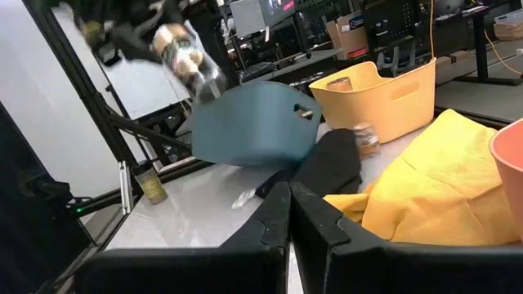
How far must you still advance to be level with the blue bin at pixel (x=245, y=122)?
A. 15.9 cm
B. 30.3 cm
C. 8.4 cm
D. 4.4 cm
B
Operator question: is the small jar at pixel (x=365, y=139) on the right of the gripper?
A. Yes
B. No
A
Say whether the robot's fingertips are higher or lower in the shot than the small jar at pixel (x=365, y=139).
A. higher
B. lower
B
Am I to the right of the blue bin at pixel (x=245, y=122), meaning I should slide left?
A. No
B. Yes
B
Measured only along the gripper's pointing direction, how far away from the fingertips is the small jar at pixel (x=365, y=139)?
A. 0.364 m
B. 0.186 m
A
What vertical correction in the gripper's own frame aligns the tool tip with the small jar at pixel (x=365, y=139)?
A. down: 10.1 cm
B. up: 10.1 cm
A
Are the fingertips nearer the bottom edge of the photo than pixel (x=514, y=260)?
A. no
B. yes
A
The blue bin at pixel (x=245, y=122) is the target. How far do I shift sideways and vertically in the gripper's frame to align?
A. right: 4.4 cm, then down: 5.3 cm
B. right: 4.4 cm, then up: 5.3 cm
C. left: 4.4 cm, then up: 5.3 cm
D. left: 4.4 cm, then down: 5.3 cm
D
